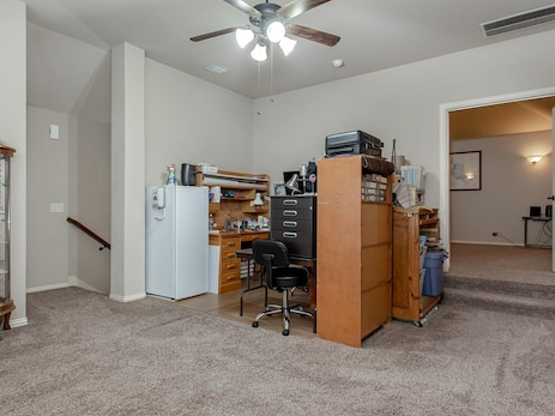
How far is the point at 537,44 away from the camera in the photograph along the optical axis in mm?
4370

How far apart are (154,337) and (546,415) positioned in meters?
2.76

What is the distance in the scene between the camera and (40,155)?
4.85 m

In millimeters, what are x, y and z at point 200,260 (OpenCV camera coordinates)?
(-1023, 695, 4744)

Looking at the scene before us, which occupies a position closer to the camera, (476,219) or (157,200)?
(157,200)

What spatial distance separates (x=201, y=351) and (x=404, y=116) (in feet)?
13.4

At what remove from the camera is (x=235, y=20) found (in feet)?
12.6

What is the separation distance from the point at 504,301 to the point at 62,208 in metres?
5.74

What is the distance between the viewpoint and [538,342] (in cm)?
320

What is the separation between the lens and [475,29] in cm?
420

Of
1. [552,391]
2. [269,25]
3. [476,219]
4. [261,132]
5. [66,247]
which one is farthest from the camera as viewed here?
[476,219]

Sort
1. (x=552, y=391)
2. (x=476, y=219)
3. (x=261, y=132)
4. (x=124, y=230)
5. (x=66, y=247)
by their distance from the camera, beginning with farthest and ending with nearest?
(x=476, y=219)
(x=261, y=132)
(x=66, y=247)
(x=124, y=230)
(x=552, y=391)

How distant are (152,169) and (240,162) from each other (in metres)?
1.83

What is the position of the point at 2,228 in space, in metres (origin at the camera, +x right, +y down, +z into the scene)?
(-2.47, 0.18, 3.10)

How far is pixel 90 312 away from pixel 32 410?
6.64 feet

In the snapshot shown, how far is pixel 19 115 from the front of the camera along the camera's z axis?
333cm

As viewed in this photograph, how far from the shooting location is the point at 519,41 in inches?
176

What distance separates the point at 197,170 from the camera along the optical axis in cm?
507

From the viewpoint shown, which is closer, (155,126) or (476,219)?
(155,126)

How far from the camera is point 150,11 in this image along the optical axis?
11.9 feet

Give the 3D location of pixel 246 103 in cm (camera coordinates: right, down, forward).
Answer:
(-57, -186, 649)

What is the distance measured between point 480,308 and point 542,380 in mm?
1693

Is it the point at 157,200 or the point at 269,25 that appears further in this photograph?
the point at 157,200
